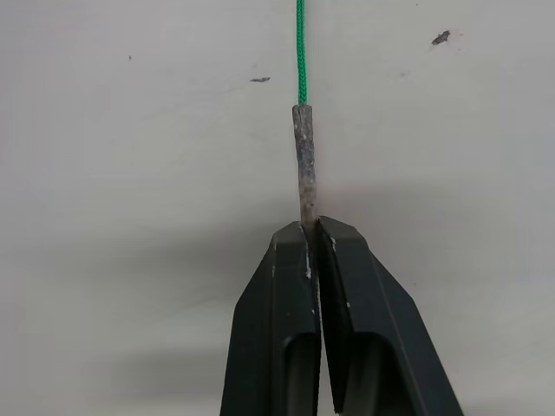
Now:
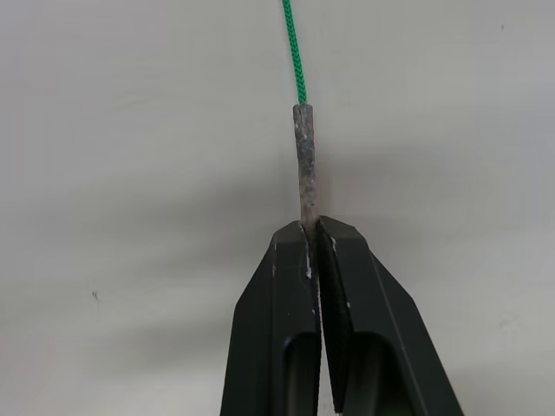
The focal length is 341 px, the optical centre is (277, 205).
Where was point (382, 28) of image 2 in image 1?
[454, 250]
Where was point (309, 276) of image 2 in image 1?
on the gripper
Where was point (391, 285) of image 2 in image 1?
on the gripper
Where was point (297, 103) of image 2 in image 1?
moved
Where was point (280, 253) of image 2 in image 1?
on the gripper
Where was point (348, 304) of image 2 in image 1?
on the gripper
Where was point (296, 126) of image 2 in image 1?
moved
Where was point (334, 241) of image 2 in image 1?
on the gripper
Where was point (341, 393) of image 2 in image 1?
on the gripper
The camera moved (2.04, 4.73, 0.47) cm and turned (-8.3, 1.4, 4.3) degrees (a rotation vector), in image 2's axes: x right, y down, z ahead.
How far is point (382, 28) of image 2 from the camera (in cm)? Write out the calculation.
In image 1: (454, 250)
Lens distortion: small
Corrected for the turn = (454, 250) rotated by (8.3, -1.4, -4.3) degrees = (444, 187)
Parallax in y = 187 − 28 = 159 px
Pixels from centre = 187 − 205 = -18 px
Depth = (focal length × move down − pixels from centre × move ahead) / parallax = (341 × 4.73 − (-18) × 0.47) / 159 = (1612.93 − (-8.46)) / 159 = 1621.39 / 159 = 10.2 cm
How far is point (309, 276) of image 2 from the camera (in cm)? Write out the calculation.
In image 1: it moves with the camera, so can't triangulate
Depth ≈ 6.8 cm
